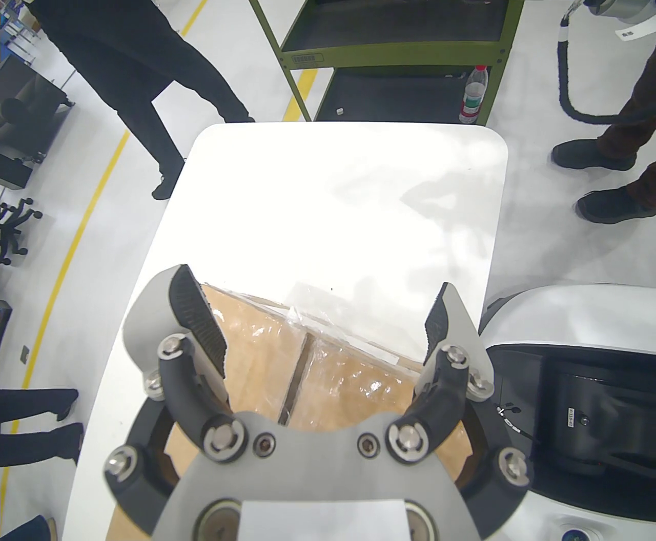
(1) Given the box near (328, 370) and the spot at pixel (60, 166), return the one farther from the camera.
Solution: The spot at pixel (60, 166).
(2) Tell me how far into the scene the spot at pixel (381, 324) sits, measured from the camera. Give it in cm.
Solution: 33.1 centimetres.
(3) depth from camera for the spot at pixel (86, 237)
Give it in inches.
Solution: 64.9 inches.
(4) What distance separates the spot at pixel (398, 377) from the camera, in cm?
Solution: 15.5 centimetres.
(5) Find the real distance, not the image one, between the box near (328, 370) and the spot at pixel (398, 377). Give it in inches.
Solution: 1.9 inches.
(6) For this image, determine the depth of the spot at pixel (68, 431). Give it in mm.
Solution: 1182 millimetres.
